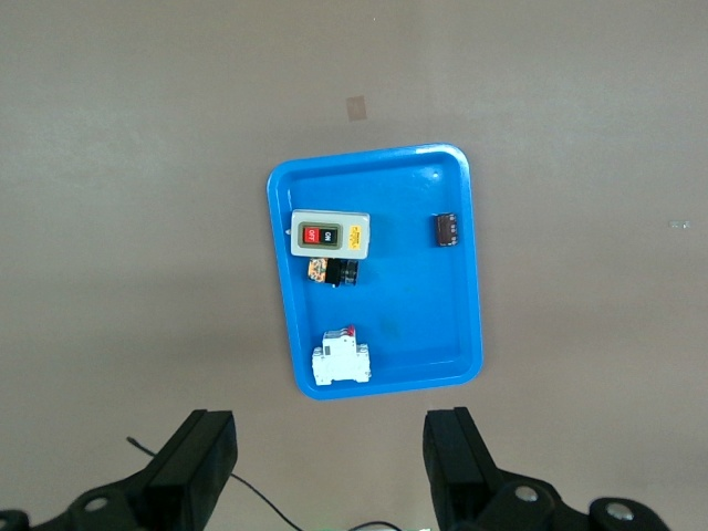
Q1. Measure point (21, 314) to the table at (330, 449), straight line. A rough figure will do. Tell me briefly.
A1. About 49 cm apart.

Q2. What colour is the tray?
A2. The tray is bright blue.

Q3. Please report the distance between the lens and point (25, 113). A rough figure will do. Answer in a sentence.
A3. That's 56 cm.

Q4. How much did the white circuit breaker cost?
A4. I can't tell its price from the photo.

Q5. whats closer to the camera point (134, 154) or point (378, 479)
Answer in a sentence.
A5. Point (134, 154) is closer to the camera.

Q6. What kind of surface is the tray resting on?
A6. It is resting on a plain, flat, greyish-beige surface.

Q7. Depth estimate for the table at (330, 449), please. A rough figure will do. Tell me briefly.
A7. Looks like 65 cm.

